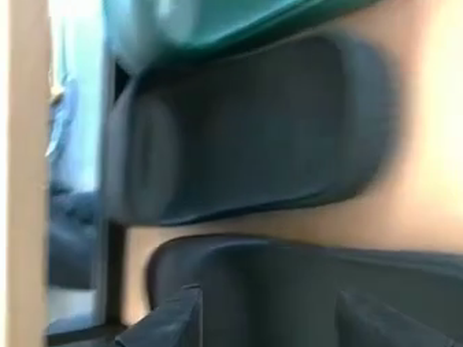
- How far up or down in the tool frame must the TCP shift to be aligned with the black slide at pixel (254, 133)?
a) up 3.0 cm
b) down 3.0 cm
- a)
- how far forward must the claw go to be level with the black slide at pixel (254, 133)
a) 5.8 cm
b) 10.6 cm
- b)
